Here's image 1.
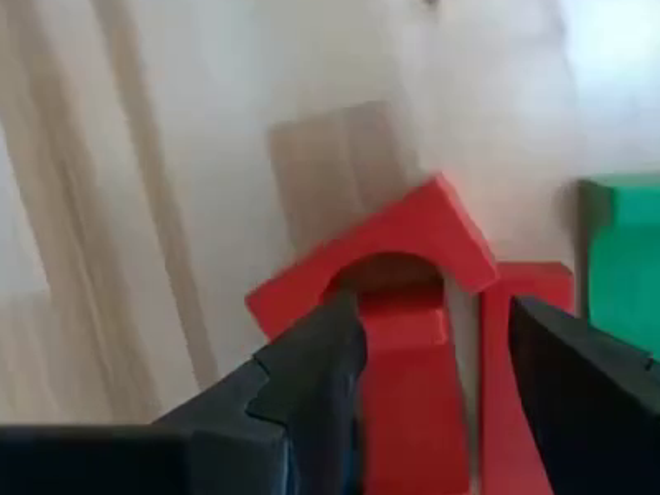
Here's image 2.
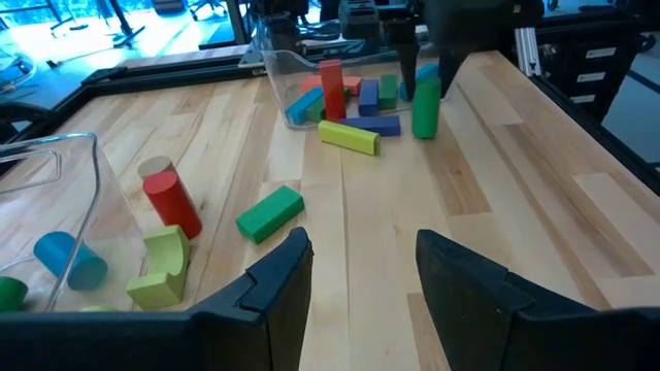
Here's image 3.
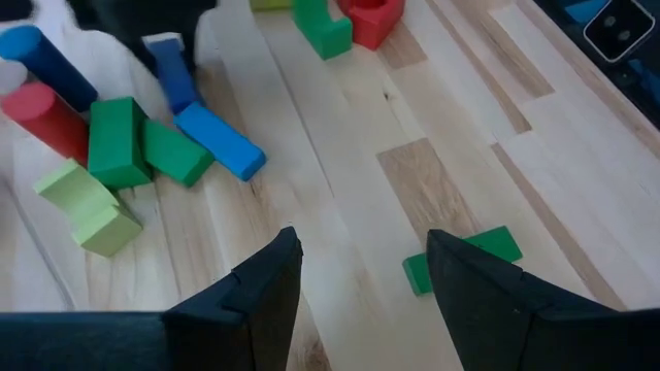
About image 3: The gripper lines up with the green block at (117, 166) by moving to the left.
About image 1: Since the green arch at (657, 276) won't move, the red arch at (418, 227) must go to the right in the image to meet it.
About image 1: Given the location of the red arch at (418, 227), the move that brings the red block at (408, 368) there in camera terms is 2 mm right, 36 mm up and 6 mm back.
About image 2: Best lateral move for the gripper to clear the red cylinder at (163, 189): right.
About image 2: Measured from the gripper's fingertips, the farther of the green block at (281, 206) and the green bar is the green bar.
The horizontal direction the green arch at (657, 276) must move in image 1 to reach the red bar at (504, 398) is left.
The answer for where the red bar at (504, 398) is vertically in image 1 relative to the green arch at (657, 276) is down.
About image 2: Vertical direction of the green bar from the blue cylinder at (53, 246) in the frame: up
